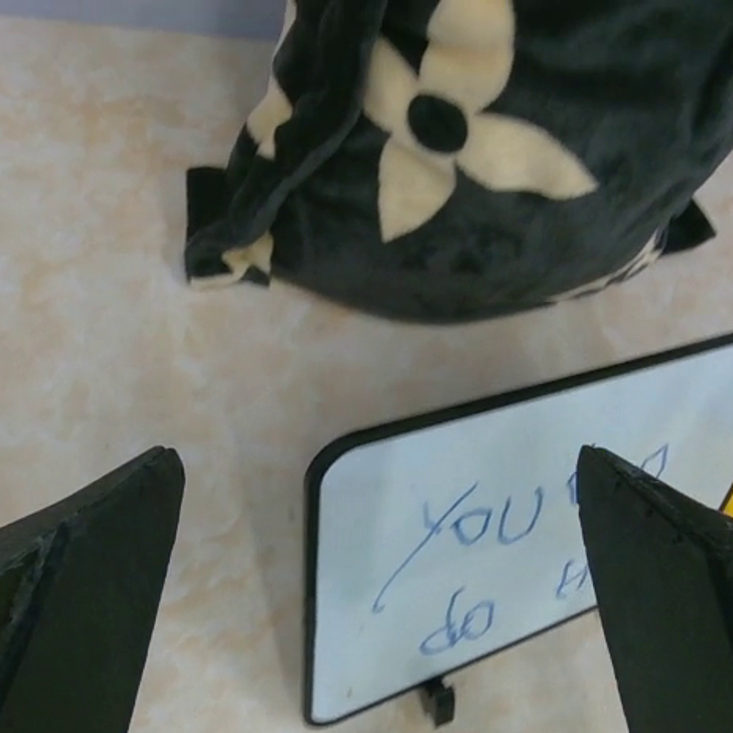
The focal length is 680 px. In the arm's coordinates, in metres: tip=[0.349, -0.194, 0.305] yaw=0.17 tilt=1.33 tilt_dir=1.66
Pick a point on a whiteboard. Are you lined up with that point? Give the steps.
Whiteboard: at (447, 570)
Going straight down, the gripper lands at: (217, 612)
Gap right in the image: about 0.098 m
Gap up in the image: about 0.013 m
Image right, in the arm's axes = (cos(yaw), sin(yaw)) = (cos(0.17), sin(0.17)) = (0.986, 0.169)
Image up, in the arm's axes = (-sin(yaw), cos(yaw)) = (-0.169, 0.986)
Move = gap right * image right + gap up * image up = 0.098 * (0.986, 0.169) + 0.013 * (-0.169, 0.986) = (0.094, 0.029) m
Goal = tip + move = (0.349, -0.194) + (0.094, 0.029) = (0.443, -0.165) m
Distance to move = sqrt(0.094^2 + 0.029^2) = 0.098 m
Lined up (within 0.02 m)? 0.098 >= 0.02, so no
